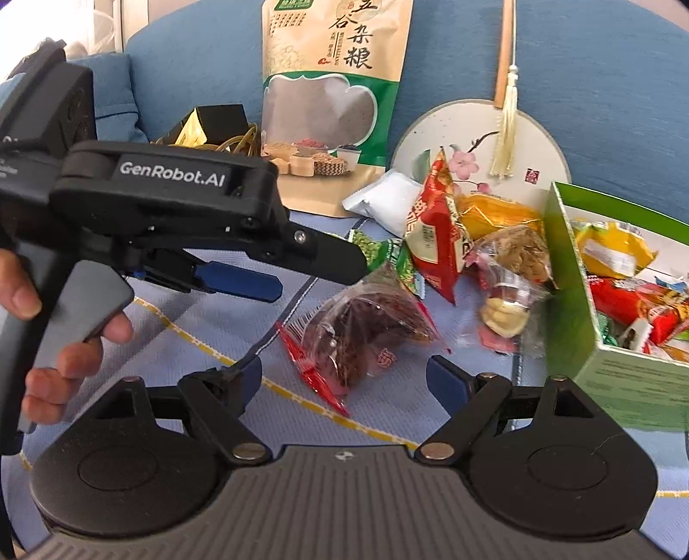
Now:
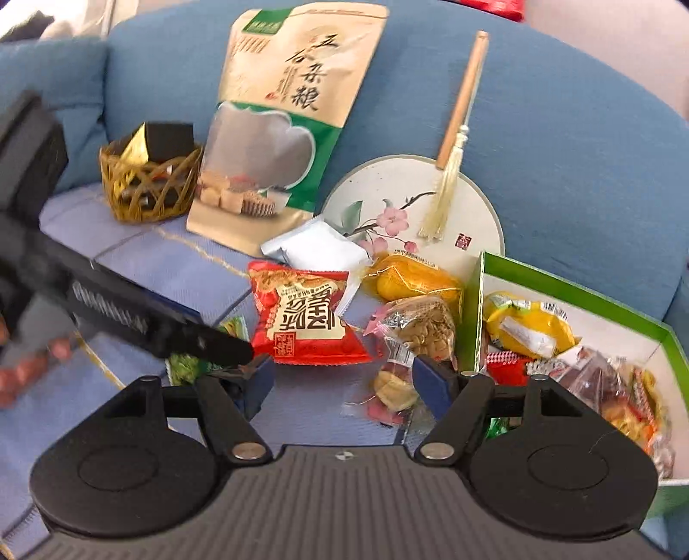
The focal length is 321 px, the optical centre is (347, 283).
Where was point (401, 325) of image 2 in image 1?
[499, 253]
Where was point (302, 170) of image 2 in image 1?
[367, 126]
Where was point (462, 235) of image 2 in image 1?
[530, 170]
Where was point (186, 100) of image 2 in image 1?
[228, 86]
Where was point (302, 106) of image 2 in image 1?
[357, 66]
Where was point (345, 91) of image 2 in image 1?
[395, 48]
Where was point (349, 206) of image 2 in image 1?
[418, 156]
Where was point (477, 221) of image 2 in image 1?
[541, 154]
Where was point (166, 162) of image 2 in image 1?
[224, 143]
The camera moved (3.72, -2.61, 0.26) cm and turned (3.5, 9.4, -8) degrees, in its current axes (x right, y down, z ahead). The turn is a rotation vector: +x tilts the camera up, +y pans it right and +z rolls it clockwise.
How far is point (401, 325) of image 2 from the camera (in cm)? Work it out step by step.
Match in image 1: (499, 253)
Lens distortion: too large to triangulate
Estimated depth ≈ 23.2 cm
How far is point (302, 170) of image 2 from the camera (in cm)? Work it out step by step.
Match in image 1: (367, 126)
Lens distortion: too large to triangulate
Estimated depth ≈ 30.3 cm
